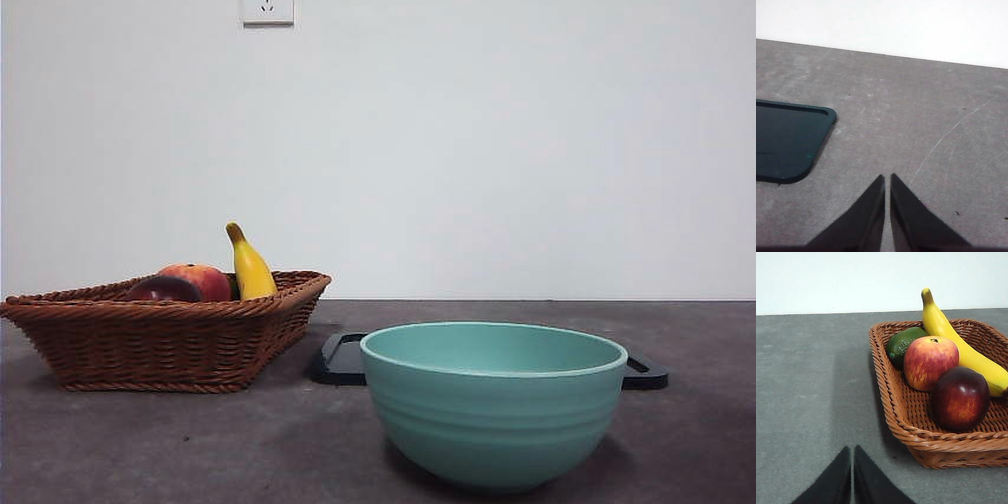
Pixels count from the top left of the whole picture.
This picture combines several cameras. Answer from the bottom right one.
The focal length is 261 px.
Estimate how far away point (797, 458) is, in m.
0.276
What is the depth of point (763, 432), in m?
0.312
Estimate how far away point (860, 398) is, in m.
0.368
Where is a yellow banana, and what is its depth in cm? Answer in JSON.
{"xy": [963, 350], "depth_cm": 36.7}
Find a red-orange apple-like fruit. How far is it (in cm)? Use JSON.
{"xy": [930, 361], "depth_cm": 32.3}
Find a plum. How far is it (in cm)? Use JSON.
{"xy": [959, 398], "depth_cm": 26.5}
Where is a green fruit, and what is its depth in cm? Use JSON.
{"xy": [903, 344], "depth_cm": 38.6}
